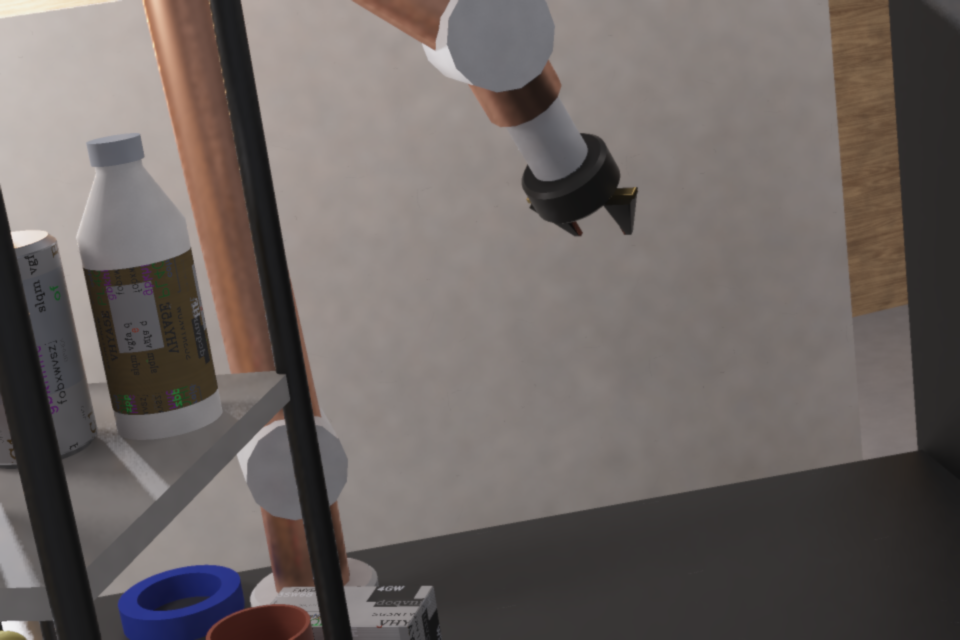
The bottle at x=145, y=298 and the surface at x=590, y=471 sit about 95.3 cm from each other.
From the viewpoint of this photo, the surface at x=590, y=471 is 173.1 cm away.
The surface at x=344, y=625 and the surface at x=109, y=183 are 33.9 cm apart.
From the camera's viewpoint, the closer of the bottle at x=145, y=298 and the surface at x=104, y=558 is the surface at x=104, y=558.
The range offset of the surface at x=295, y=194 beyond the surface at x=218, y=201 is 40.7 cm.
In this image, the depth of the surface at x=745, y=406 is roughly 173.5 cm.
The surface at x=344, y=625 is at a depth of 100.6 cm.
